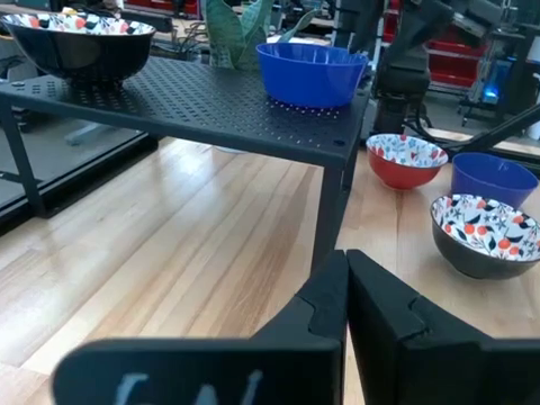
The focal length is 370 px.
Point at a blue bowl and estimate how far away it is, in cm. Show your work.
Pixel: (309, 72)
Opposite edges: (261, 71), (359, 80)
Span in pixels = √((359 - 261)² + (80 - 71)²) = 98 px
Physical span ≈ 9.9 cm
Depth = focal length · physical span / span in pixels = 370 · 9.9 / 98 = 37.4 cm
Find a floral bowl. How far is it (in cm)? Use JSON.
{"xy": [88, 48], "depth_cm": 30.1}
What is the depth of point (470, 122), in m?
3.44
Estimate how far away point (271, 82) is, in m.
0.37
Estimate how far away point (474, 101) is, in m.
3.51
